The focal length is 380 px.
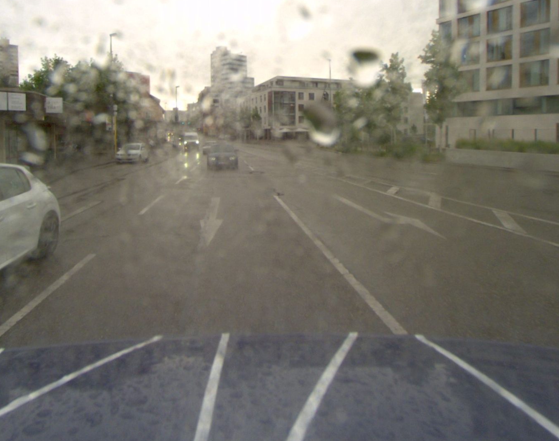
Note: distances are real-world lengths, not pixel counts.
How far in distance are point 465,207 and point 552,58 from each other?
139 ft

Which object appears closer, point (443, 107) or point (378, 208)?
point (378, 208)

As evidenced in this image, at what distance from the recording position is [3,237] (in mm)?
4108

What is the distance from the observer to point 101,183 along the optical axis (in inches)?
603

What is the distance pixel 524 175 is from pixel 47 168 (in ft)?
75.1

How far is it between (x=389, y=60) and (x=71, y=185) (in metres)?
23.1

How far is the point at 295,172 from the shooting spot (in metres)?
18.3

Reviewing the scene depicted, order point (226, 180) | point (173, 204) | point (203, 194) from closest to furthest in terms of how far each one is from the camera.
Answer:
point (173, 204) → point (203, 194) → point (226, 180)

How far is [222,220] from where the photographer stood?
8.18 meters

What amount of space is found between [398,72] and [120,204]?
74.0ft

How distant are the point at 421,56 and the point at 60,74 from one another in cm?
3471

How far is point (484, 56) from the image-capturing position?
45.1 m

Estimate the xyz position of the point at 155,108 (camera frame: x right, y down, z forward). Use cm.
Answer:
(-2551, -2249, 7191)

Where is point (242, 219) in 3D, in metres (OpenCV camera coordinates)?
(-0.84, -0.03, 8.20)

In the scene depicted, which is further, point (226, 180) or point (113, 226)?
point (226, 180)

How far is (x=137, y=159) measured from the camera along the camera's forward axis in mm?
25652

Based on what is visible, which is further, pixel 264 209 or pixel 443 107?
pixel 443 107

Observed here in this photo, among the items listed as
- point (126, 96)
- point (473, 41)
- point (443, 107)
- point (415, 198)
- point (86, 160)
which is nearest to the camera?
point (415, 198)

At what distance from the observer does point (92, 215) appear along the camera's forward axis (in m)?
8.70

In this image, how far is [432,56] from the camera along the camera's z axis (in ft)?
70.9

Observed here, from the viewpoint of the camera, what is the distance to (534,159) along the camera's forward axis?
16516mm

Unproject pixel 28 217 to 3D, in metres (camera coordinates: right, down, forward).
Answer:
(-3.33, -0.01, 4.68)

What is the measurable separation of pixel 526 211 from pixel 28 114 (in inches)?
741
